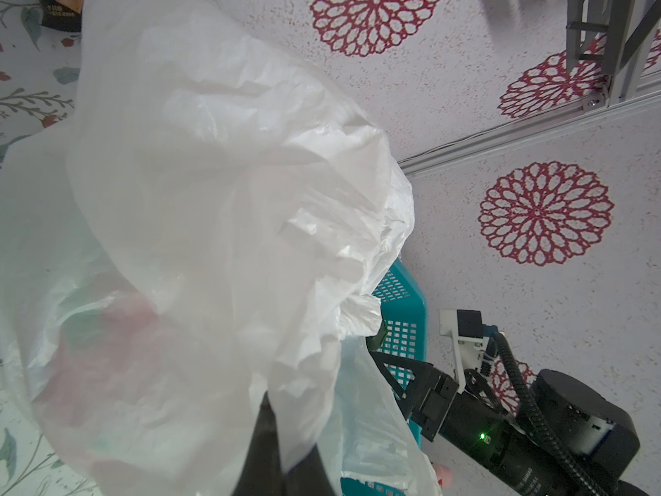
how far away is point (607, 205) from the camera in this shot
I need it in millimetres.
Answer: approx. 612 mm
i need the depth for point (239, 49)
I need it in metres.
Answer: approx. 0.10 m
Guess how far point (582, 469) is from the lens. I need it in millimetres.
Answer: approx. 270 mm
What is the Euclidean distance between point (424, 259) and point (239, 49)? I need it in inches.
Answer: approx. 30 in
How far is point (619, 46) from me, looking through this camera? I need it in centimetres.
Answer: approx. 33 cm
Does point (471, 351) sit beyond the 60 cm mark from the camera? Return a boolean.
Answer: false
